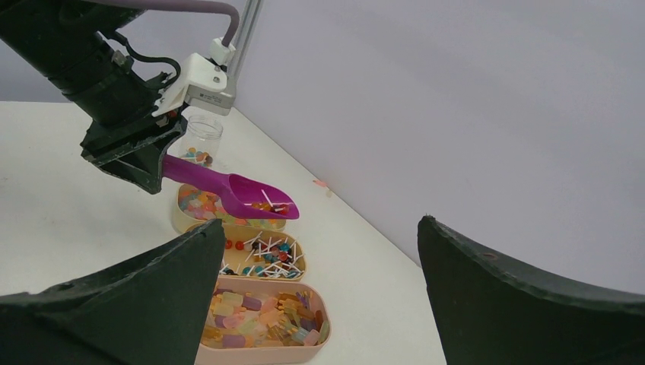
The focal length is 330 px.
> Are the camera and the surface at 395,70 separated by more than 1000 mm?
Nope.
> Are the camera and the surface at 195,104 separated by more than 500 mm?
Nope.
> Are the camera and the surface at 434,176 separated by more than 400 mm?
Yep.
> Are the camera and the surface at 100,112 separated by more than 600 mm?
Nope.
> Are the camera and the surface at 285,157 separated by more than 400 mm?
Yep.
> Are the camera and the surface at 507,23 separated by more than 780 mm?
Nope.
